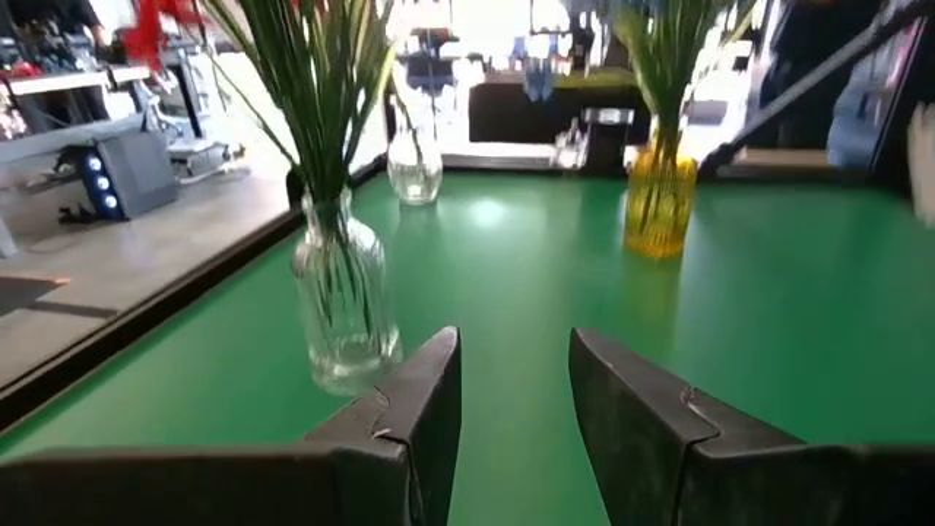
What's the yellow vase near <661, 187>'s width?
About 6.1 centimetres
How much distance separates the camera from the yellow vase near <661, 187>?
About 45.4 centimetres
